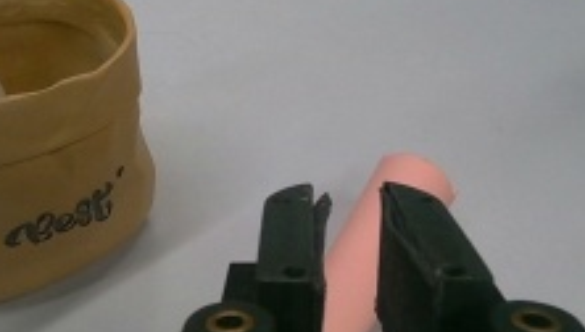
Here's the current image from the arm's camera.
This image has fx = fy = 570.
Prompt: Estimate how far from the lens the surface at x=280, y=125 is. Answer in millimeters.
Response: Around 264 millimeters

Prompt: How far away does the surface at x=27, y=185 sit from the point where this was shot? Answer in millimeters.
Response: Around 152 millimeters

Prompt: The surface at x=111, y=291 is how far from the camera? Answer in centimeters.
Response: Around 19.0 centimeters

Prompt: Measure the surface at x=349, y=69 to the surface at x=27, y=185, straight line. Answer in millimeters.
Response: Around 191 millimeters

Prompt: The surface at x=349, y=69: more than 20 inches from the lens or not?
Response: No

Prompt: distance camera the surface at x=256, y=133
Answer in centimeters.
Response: Around 25.8 centimeters

